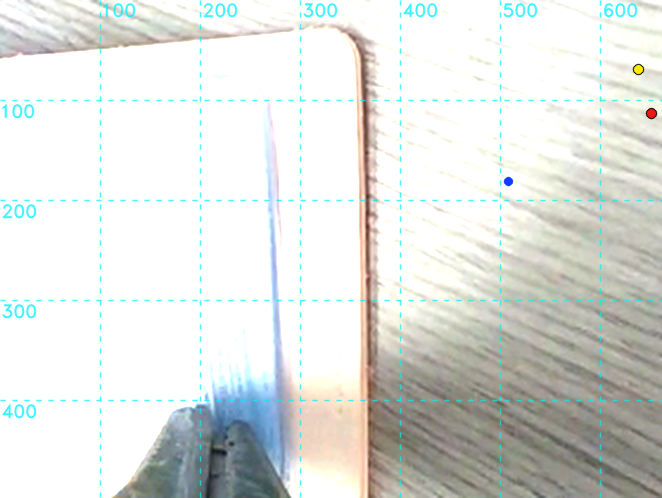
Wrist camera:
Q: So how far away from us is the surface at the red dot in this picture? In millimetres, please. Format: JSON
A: {"estimate_mm": 115}
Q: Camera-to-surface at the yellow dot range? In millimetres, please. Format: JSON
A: {"estimate_mm": 116}
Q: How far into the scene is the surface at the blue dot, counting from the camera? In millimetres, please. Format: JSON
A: {"estimate_mm": 126}
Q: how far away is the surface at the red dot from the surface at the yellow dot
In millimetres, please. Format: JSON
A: {"estimate_mm": 5}
